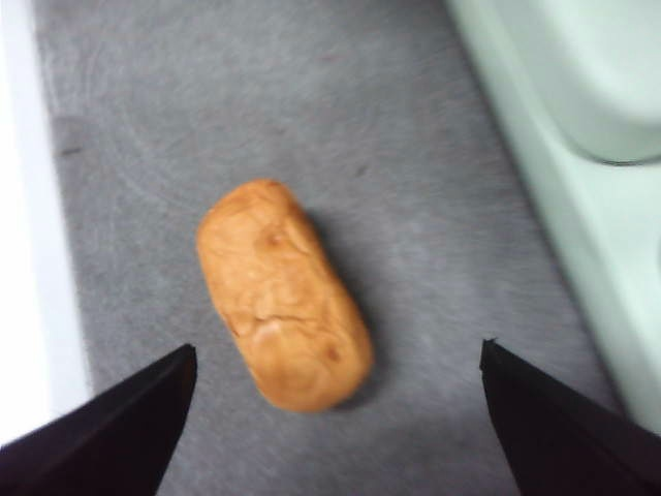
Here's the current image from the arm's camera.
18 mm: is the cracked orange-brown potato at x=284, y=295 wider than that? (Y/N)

Y

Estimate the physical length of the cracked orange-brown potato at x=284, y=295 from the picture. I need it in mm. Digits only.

91

